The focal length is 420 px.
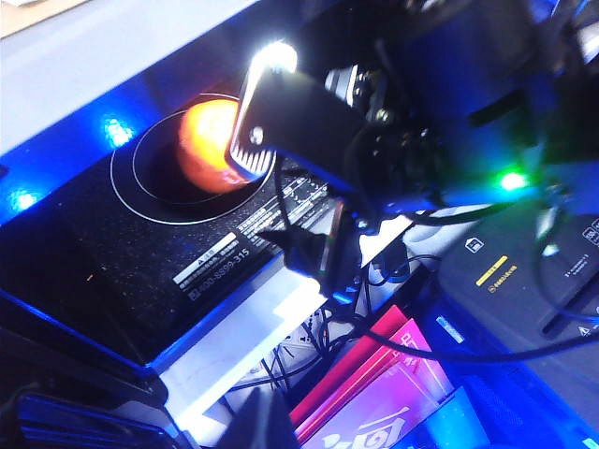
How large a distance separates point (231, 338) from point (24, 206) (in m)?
0.236

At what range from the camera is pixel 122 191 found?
395 millimetres

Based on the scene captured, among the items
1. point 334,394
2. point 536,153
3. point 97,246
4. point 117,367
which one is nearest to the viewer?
point 536,153

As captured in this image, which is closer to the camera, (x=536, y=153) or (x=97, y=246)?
(x=536, y=153)

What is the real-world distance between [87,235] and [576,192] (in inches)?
14.21

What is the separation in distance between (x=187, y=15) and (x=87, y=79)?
45 millimetres

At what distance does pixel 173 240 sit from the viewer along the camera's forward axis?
0.364m

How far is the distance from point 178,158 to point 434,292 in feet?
1.455

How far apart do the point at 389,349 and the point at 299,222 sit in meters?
0.269

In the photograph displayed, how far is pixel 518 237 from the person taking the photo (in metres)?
0.660

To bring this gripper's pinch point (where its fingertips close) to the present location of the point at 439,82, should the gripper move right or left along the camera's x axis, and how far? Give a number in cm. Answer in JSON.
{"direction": "right", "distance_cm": 6.1}

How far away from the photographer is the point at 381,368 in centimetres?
55.2

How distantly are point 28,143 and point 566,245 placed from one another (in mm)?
699

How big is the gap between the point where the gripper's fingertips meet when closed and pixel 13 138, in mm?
117

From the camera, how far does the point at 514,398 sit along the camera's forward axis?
0.623 metres

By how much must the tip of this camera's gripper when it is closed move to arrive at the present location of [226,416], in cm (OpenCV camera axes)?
(-11.9, 26.5, 57.9)

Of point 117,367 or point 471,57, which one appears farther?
point 117,367

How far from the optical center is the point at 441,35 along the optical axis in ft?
0.500

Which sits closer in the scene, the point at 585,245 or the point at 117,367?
the point at 117,367

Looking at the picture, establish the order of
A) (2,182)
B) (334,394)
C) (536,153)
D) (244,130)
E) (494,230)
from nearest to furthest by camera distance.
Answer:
(2,182) → (536,153) → (244,130) → (334,394) → (494,230)

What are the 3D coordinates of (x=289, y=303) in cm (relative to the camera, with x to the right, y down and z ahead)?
(-1.6, 7.2, 39.0)

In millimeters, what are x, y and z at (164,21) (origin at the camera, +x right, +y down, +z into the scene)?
(-54, -77, 162)

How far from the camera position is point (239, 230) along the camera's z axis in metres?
0.367

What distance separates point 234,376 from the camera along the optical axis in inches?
14.48

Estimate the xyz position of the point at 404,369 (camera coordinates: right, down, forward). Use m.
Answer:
(0.132, 0.195, 0.580)

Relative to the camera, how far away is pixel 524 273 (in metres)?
0.630

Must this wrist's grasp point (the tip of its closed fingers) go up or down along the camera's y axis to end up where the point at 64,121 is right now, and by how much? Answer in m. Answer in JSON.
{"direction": "up", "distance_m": 0.074}
